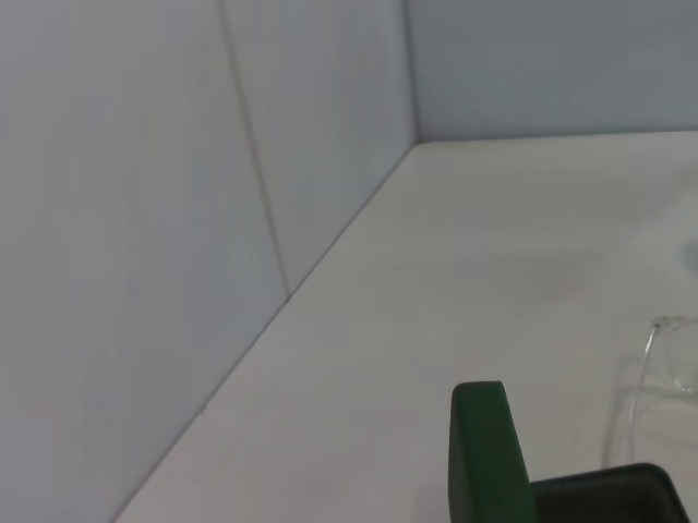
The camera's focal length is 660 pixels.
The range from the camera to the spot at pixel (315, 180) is 0.60 metres.
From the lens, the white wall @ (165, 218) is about 0.42 metres away.
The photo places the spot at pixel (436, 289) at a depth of 0.56 metres.
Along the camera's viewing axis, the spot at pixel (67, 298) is 0.35 metres out.
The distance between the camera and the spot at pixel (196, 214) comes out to 0.45 metres.
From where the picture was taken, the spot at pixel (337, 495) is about 0.39 metres away.
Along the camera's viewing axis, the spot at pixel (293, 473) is 0.41 metres out.
